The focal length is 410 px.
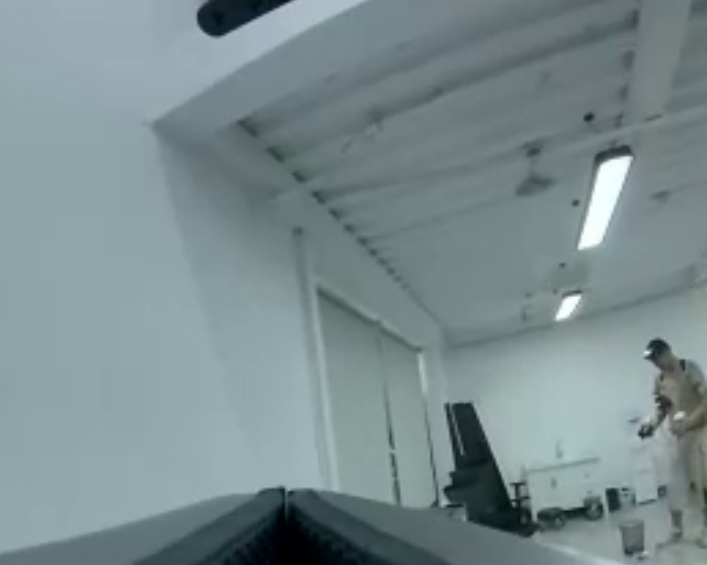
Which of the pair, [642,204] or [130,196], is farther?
[642,204]

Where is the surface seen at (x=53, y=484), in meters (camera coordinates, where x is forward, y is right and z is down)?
(0.698, -0.639, 0.446)

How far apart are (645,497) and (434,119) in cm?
526.0

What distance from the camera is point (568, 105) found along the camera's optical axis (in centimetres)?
196.1

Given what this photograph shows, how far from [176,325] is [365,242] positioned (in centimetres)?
199.1

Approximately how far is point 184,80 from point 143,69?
0.732 feet

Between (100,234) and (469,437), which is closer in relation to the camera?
(100,234)

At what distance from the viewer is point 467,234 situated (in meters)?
3.17

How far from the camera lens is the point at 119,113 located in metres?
1.19

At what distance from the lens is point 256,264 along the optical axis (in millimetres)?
1808

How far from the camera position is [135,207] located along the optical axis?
1.18 m

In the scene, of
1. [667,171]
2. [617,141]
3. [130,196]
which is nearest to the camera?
[130,196]

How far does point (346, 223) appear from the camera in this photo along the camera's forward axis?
9.036ft

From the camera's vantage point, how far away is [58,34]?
0.99 meters

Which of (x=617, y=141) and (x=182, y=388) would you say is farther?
(x=617, y=141)

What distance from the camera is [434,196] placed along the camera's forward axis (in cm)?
260.9

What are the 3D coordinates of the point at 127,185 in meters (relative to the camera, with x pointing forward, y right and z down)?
(1.159, -0.705, -0.313)

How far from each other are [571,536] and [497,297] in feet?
9.29

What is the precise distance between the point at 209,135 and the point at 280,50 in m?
0.51

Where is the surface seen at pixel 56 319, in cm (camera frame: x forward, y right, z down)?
(82.1, -69.9, 8.9)

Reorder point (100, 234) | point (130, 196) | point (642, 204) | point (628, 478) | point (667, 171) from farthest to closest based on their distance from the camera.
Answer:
point (628, 478), point (642, 204), point (667, 171), point (130, 196), point (100, 234)

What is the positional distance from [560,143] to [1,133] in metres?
2.57

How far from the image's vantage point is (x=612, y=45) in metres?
1.60
